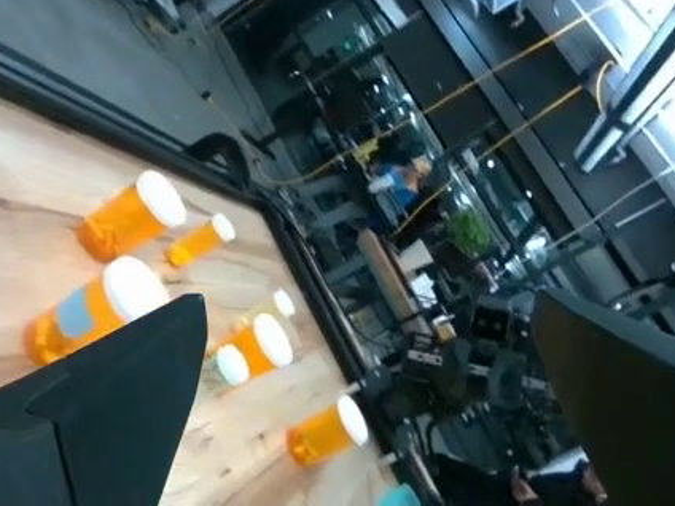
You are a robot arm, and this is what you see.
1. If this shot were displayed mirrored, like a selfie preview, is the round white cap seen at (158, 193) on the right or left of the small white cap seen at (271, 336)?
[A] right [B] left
A
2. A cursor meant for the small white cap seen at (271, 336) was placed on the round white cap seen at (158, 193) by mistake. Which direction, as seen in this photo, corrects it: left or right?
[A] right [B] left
A
